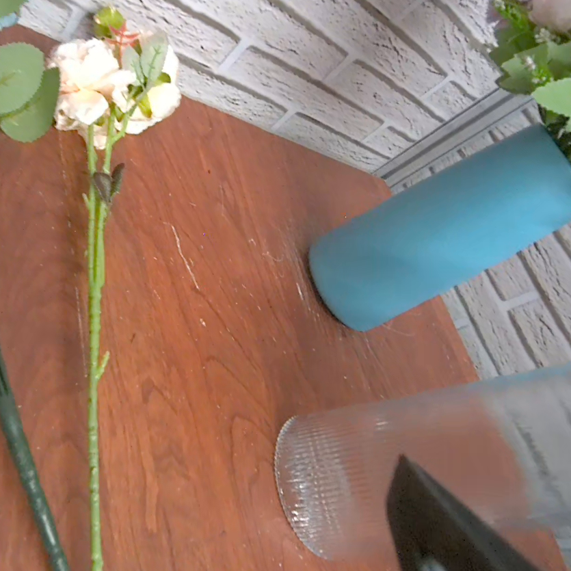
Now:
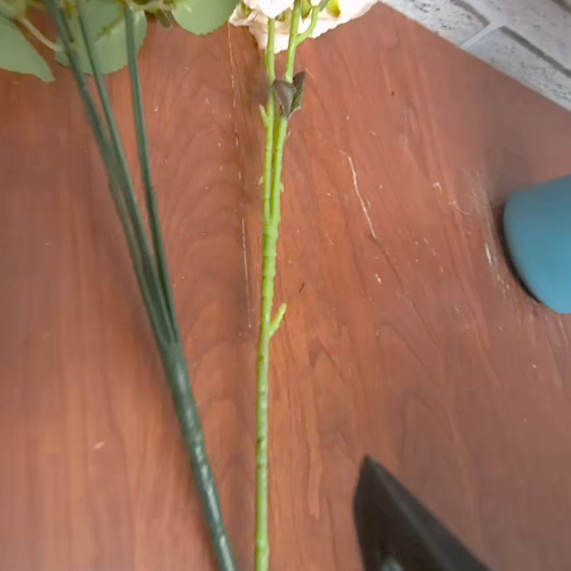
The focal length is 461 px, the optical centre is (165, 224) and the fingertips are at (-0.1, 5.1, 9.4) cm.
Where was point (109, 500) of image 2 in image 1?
out of view
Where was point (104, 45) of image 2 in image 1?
out of view
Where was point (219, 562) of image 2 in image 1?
out of view
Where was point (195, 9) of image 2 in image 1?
[21, 123]
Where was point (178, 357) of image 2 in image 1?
[10, 408]
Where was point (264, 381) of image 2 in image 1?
[93, 418]
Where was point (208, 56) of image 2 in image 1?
[41, 156]
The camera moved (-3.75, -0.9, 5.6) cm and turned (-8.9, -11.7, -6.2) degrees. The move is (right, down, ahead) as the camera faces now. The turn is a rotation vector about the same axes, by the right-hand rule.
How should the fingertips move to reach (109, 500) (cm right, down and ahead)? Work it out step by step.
Same point in image 1: out of view, so can't triangulate
Depth by eye ~ 16.9 cm
Right of the camera ~ -2.0 cm
Down from the camera ~ 9.4 cm
From the fingertips = (right, down, depth) - fingertips = (-2.0, 9.4, 16.9) - (-0.1, 5.1, 9.4) = (-1.9, 4.3, 7.5) cm
Between the fingers? no
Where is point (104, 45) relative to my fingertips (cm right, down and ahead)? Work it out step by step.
Same point in image 1: out of view, so can't triangulate
Depth by eye ~ 21.2 cm
Right of the camera ~ -2.8 cm
Down from the camera ~ -7.7 cm
From the fingertips = (right, down, depth) - fingertips = (-2.8, -7.7, 21.2) - (-0.1, 5.1, 9.4) = (-2.7, -12.8, 11.8) cm
Between the fingers? no
